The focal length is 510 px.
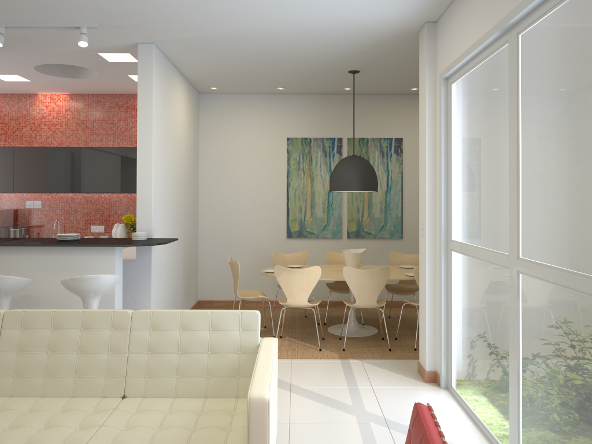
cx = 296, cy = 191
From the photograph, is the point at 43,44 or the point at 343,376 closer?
the point at 343,376

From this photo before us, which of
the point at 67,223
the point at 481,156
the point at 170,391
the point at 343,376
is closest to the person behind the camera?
the point at 170,391

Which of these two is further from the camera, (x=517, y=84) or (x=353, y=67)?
(x=353, y=67)

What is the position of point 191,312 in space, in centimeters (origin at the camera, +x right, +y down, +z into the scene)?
(-64, 74, 313)

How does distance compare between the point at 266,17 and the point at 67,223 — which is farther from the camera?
the point at 67,223

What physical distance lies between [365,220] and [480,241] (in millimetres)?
4015

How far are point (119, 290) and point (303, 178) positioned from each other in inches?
143

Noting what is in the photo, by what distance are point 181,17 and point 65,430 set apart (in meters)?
3.32

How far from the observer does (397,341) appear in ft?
19.1

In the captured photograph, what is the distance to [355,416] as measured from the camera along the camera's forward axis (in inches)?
149

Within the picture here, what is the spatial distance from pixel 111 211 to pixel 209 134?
1.86 m

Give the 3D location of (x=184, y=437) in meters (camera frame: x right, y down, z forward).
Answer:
(-0.55, 1.21, 2.51)

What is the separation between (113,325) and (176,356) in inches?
16.9

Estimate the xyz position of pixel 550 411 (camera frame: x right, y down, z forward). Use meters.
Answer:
(1.31, 1.13, 2.63)

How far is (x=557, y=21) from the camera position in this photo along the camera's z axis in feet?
8.43

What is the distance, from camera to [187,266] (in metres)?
6.84

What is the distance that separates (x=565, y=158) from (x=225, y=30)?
3.33 m

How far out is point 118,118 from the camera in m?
7.68

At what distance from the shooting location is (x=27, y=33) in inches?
194

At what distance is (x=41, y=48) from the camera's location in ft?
17.8

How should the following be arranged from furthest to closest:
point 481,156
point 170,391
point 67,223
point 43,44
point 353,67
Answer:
1. point 67,223
2. point 353,67
3. point 43,44
4. point 481,156
5. point 170,391

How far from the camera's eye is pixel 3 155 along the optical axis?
7316mm

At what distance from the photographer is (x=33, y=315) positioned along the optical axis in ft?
10.2
